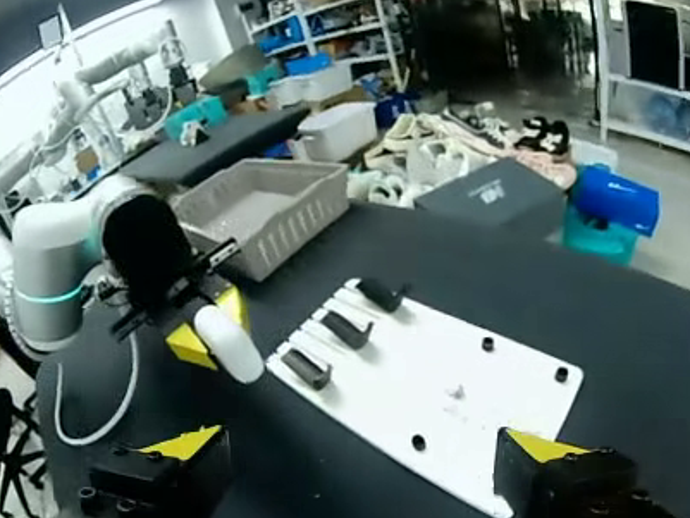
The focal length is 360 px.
- Relative to the camera, is the surface at column 334, row 396 farther off than the surface at column 572, row 111?
Options: Yes | No
- No
- Let me know the depth of the surface at column 449, row 441.
Options: 26.5 centimeters | 52.8 centimeters
- 26.5 centimeters
- Give me the depth of the surface at column 336, row 367.
Options: 36.2 centimeters | 68.1 centimeters | 127.9 centimeters | 19.3 centimeters
- 36.2 centimeters
- Pick the farther one: the surface at column 665, row 197 or the surface at column 109, row 407.
Options: the surface at column 109, row 407 | the surface at column 665, row 197
- the surface at column 665, row 197
- How far away does the surface at column 283, row 253 sit from the point where this was shot?
Options: 28.7 centimeters | 55.5 centimeters
- 55.5 centimeters
